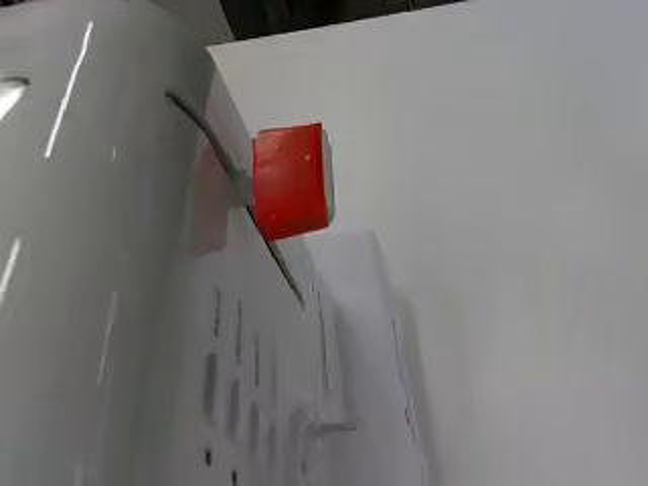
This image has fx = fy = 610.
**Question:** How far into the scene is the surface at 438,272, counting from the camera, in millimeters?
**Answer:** 357 millimeters

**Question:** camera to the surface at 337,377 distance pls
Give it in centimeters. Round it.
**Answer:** 26 centimeters

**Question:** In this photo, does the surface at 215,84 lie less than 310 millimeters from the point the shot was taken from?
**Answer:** Yes

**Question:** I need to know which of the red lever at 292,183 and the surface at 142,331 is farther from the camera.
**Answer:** The red lever at 292,183

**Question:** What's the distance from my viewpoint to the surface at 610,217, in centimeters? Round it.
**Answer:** 35 centimeters

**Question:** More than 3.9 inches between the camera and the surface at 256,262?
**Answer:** Yes

